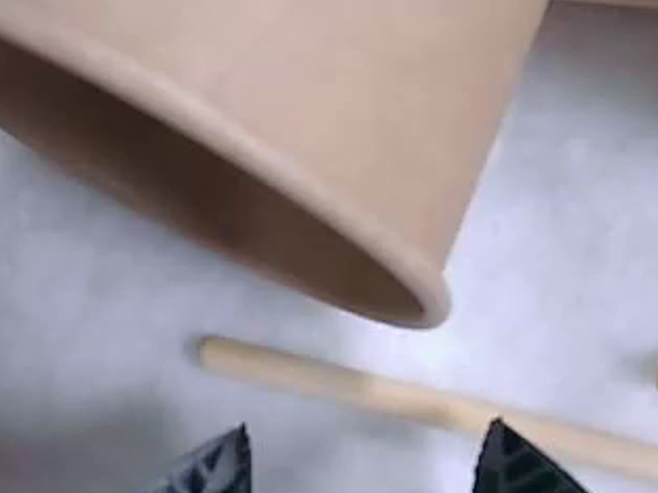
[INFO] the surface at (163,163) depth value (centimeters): 14.0
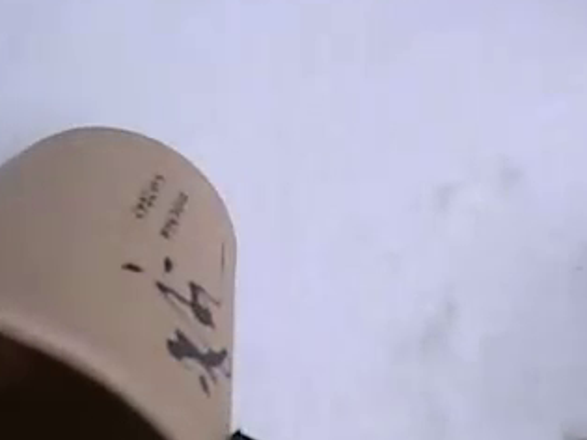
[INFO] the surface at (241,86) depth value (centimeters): 22.3
